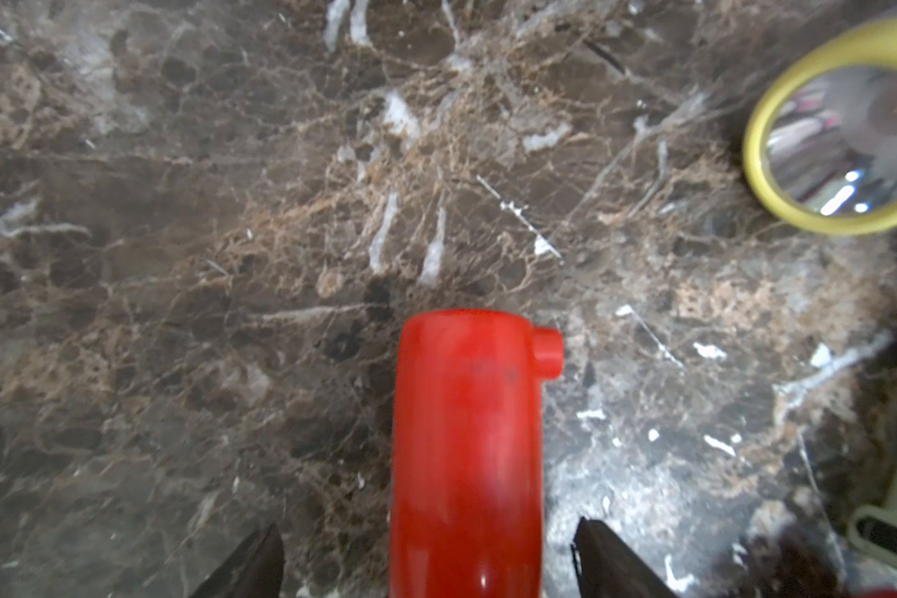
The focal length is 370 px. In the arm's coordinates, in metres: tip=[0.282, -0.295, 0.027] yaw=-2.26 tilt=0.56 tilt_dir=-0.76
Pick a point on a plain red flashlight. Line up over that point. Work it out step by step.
Plain red flashlight: pixel (467, 449)
Spot straight below the gripper: (428, 543)
Gap right in the image ~ 0.008 m
Gap up in the image ~ 0.026 m
Image right, in the arm's axes = (cos(yaw), sin(yaw)) = (cos(-2.26), sin(-2.26)) = (-0.636, -0.772)
Image up, in the arm's axes = (-sin(yaw), cos(yaw)) = (0.772, -0.636)
Move = gap right * image right + gap up * image up = 0.008 * (-0.636, -0.772) + 0.026 * (0.772, -0.636) = (0.015, -0.023) m
New position = tip + move = (0.282, -0.295) + (0.015, -0.023) = (0.297, -0.318) m
Length of the move = sqrt(0.015**2 + (-0.023)**2) = 0.027 m
Lined up already (within 0.02 m)? 0.027 >= 0.02, so no
